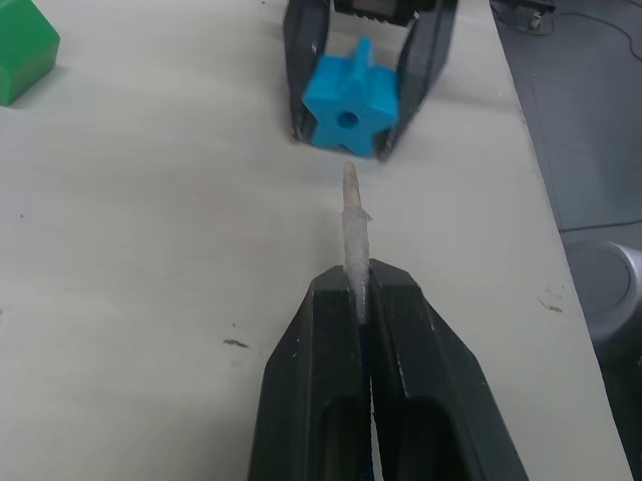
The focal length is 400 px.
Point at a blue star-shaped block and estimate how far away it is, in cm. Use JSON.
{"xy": [351, 94], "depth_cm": 12.8}
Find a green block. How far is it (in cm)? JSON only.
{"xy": [30, 40], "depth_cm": 13.6}
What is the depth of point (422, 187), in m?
0.146
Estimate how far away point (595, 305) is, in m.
0.281
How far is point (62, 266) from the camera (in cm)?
10.6
